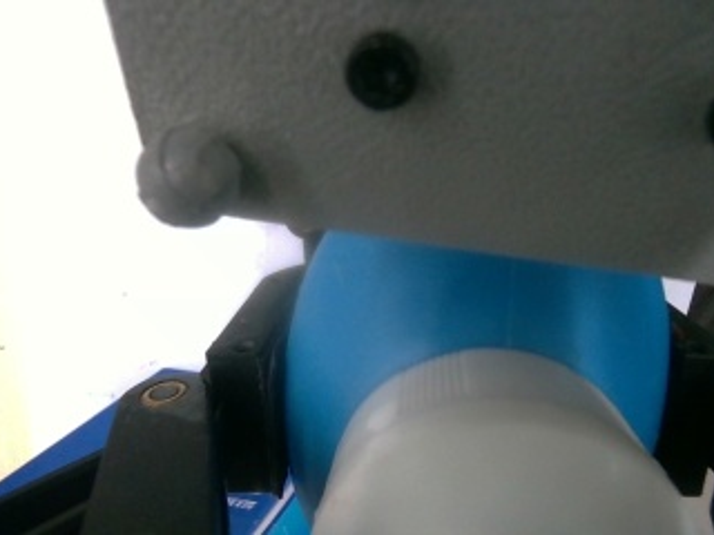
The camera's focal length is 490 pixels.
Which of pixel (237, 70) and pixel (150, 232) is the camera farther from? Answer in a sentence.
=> Checking pixel (237, 70) against pixel (150, 232), the farther from the camera turns out to be pixel (150, 232).
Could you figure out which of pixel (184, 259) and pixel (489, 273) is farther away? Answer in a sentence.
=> In terms of distance to the camera, between pixel (184, 259) and pixel (489, 273) the larger belongs to pixel (184, 259).
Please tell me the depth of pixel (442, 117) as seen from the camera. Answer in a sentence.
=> The camera depth at pixel (442, 117) is 5.3 centimetres.
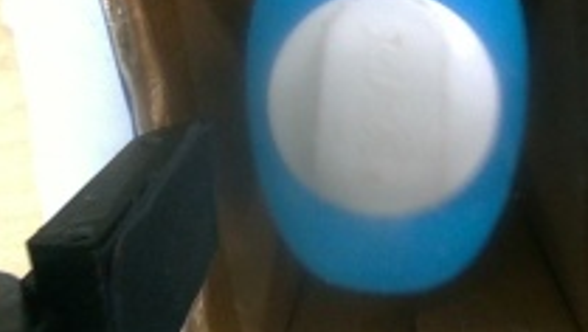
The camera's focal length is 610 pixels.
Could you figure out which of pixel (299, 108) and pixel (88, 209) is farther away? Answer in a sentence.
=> In terms of distance to the camera, between pixel (299, 108) and pixel (88, 209) the larger belongs to pixel (299, 108).
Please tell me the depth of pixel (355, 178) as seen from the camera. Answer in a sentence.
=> The camera depth at pixel (355, 178) is 10.8 centimetres.
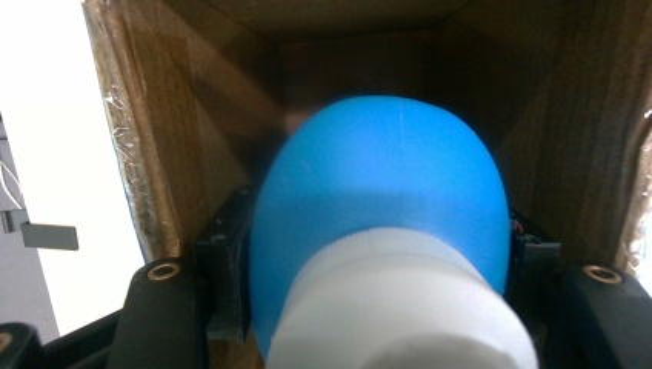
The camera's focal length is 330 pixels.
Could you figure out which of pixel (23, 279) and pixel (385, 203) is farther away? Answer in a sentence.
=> In terms of distance to the camera, between pixel (23, 279) and pixel (385, 203) the larger belongs to pixel (23, 279).
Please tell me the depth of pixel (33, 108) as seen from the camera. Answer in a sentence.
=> The camera depth at pixel (33, 108) is 24.3 centimetres.
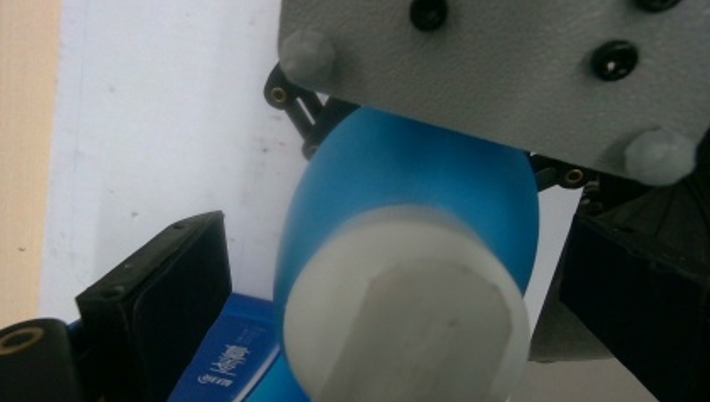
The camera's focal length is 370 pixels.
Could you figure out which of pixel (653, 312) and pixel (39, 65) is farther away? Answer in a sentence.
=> In terms of distance to the camera, between pixel (653, 312) and pixel (39, 65) the larger belongs to pixel (39, 65).
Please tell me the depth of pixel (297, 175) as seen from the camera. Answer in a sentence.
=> The camera depth at pixel (297, 175) is 34.8 centimetres.
